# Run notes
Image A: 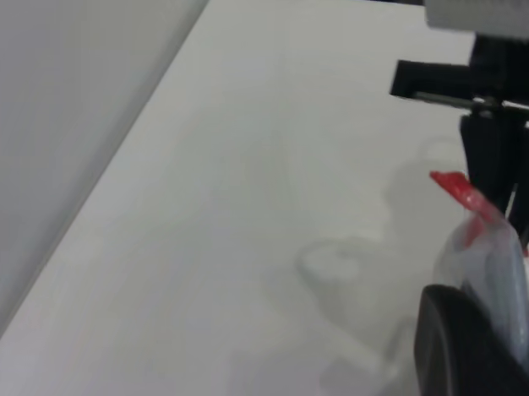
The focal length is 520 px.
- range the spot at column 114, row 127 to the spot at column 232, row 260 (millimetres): 191
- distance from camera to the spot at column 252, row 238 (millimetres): 427
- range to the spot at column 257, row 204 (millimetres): 453
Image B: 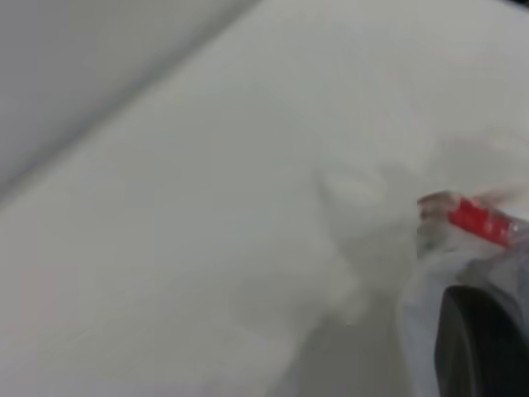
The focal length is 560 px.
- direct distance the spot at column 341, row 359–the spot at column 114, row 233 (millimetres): 158
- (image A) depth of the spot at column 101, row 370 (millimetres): 351
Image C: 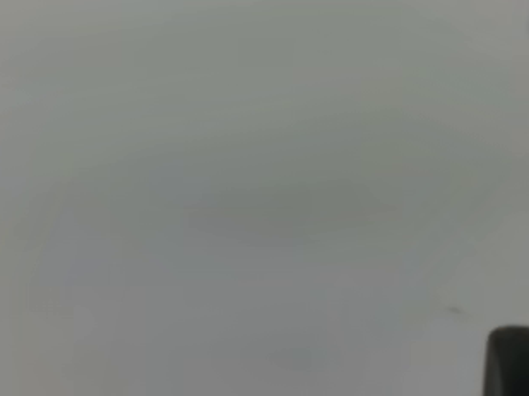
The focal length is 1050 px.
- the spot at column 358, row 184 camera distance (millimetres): 502
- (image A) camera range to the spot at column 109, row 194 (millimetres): 464
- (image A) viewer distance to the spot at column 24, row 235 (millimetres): 406
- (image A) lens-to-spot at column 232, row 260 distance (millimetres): 411
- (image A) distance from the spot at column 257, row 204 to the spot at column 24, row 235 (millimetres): 187
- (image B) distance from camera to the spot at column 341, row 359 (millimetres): 325
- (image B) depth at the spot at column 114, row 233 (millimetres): 353
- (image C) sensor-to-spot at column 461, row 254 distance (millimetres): 487
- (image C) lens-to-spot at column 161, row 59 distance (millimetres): 531
